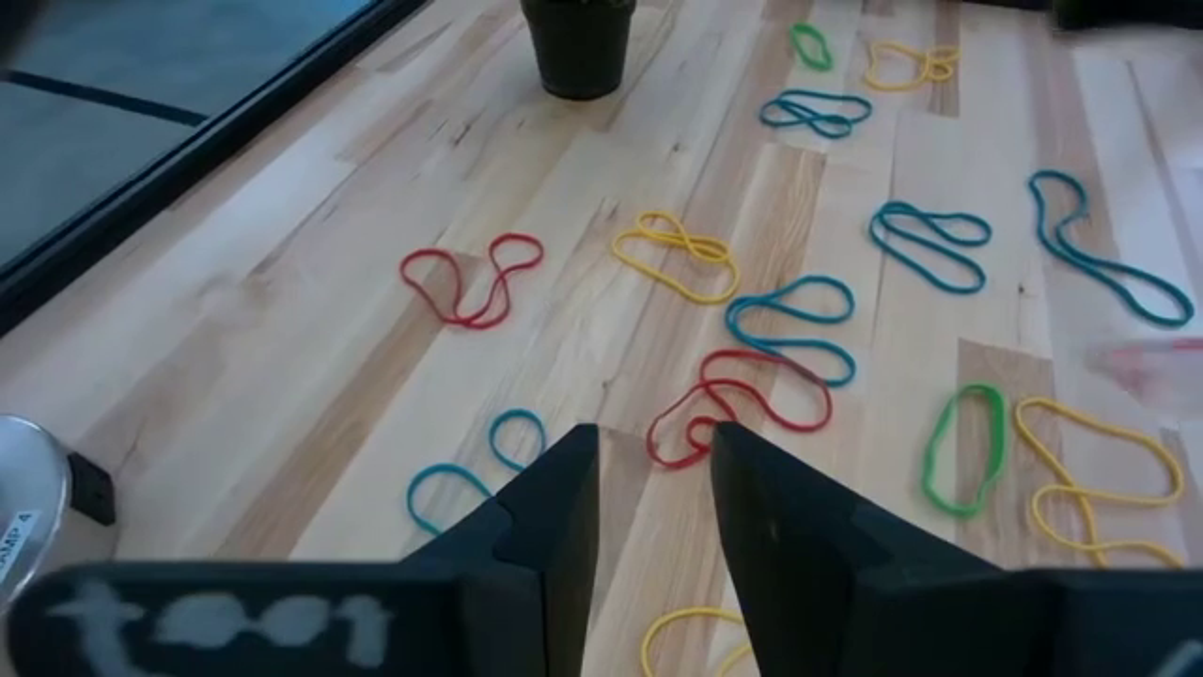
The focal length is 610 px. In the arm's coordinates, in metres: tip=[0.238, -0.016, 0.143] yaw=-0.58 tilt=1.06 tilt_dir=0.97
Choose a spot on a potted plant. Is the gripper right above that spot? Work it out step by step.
Potted plant: at (587, 49)
Spot straight below the gripper: (619, 667)
Gap right in the picture ≈ -0.022 m
Gap up in the picture ≈ 0.391 m
Picture right, in the arm's axes = (cos(yaw), sin(yaw)) = (cos(-0.58), sin(-0.58)) = (0.836, -0.548)
Picture up, in the arm's axes = (-sin(yaw), cos(yaw)) = (0.548, 0.836)
Move = gap right * picture right + gap up * picture up = -0.022 * (0.836, -0.548) + 0.391 * (0.548, 0.836) = (0.196, 0.339) m
New position = tip + move = (0.238, -0.016) + (0.196, 0.339) = (0.434, 0.323) m
Distance to move = sqrt(0.196^2 + 0.339^2) = 0.392 m
Lined up (within 0.02 m)? 0.392 >= 0.02, so no
